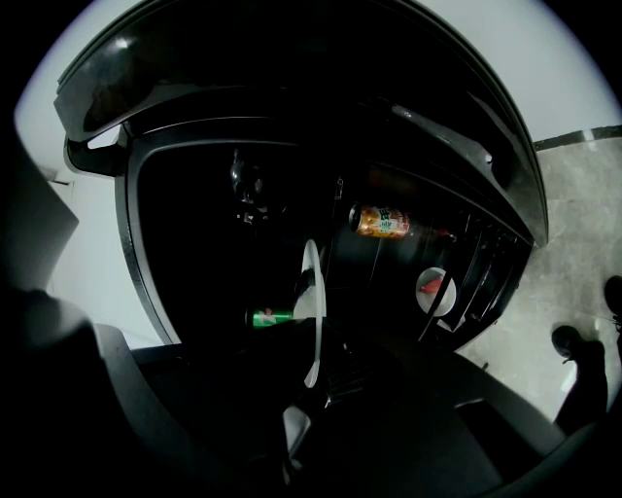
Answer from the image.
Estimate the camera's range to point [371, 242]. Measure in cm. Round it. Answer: 36 cm
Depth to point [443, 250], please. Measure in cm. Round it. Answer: 41 cm
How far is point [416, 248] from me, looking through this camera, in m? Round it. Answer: 0.40 m
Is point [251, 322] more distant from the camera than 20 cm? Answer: Yes
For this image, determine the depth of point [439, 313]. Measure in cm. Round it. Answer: 34 cm
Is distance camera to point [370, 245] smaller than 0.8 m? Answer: Yes
